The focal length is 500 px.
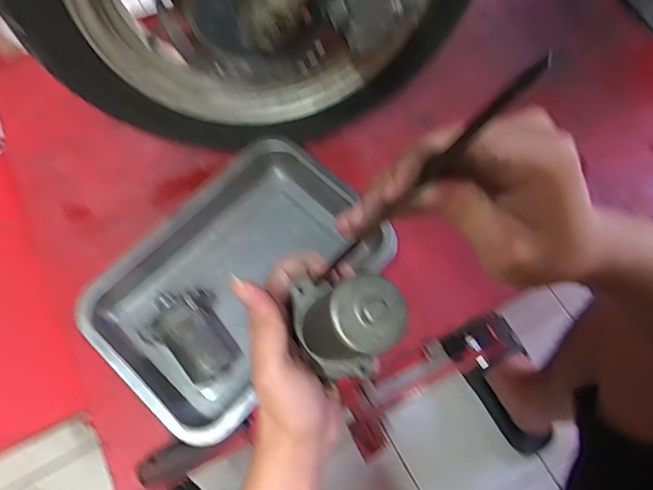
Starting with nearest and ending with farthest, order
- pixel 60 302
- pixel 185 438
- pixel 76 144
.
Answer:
pixel 185 438, pixel 60 302, pixel 76 144

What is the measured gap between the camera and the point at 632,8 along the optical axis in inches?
27.03

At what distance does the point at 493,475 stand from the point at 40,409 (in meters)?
0.652

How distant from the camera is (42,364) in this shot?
53.7 cm

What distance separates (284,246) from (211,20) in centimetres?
25.9

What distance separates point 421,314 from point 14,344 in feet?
1.453

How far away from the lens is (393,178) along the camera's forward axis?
0.227 metres

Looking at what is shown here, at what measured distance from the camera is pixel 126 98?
50.1 centimetres

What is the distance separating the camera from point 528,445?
0.795 m

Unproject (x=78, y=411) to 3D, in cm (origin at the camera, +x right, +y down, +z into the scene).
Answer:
(-26.0, 17.5, 52.6)

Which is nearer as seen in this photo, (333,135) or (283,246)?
(283,246)

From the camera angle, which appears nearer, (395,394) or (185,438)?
(185,438)

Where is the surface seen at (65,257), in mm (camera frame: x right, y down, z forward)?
(-304, 14, 585)

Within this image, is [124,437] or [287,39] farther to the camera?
[124,437]

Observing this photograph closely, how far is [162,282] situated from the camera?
0.572 metres

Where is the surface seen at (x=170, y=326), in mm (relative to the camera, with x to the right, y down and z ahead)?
(-157, 82, 503)

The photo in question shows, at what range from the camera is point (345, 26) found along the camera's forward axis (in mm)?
408

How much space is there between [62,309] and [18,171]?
0.194 m

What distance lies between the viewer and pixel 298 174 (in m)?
0.601

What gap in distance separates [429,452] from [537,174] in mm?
689

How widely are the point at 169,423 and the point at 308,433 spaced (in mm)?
229

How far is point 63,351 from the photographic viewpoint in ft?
1.796

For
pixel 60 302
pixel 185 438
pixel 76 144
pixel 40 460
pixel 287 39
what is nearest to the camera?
pixel 287 39
